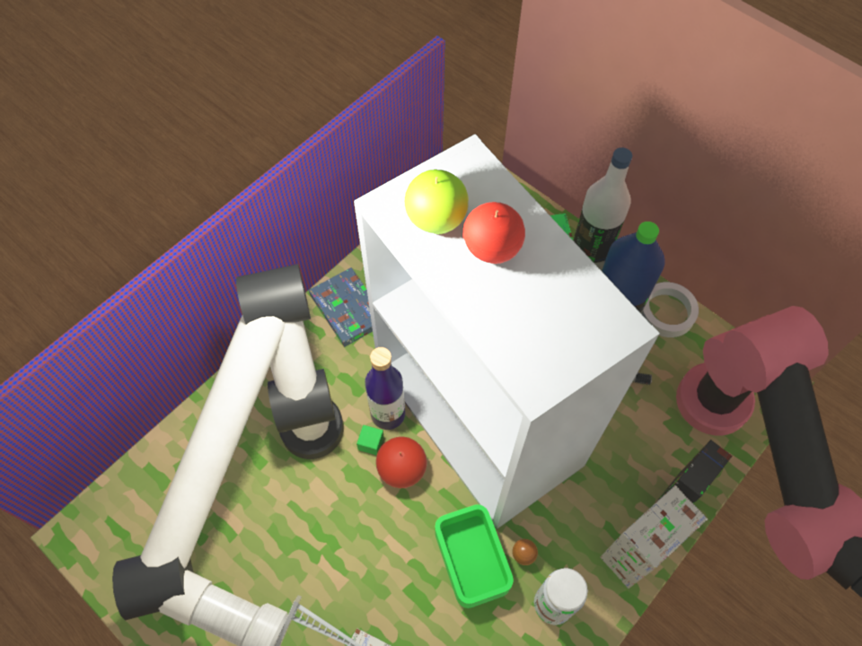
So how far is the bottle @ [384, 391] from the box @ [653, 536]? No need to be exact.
roughly 0.4 m

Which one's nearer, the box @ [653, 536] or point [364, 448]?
the box @ [653, 536]

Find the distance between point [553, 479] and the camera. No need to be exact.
roughly 1.3 m

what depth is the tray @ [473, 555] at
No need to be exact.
roughly 1.3 m

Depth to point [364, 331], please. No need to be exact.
roughly 1.4 m

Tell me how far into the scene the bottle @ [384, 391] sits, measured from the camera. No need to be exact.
roughly 1.2 m

